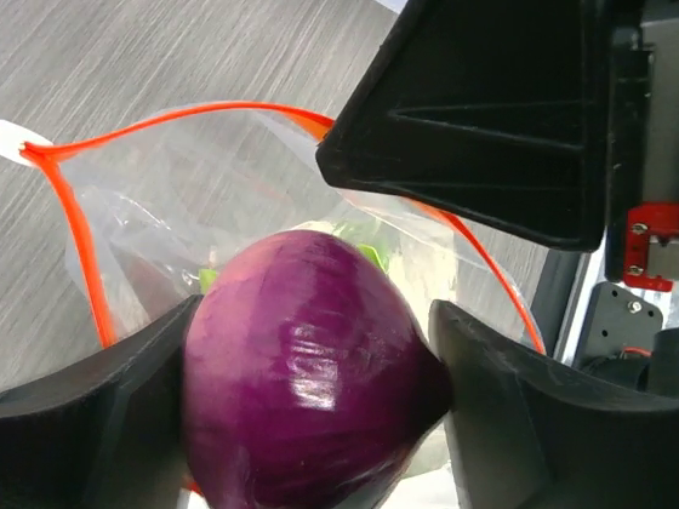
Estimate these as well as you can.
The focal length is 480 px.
depth of the purple onion seen at (302, 377)
Give it in inches. Answer in JSON. -> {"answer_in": 3.9}
What's the z-distance of pixel (398, 116) from the camera (inches)? Answer in JSON. -> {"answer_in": 4.6}
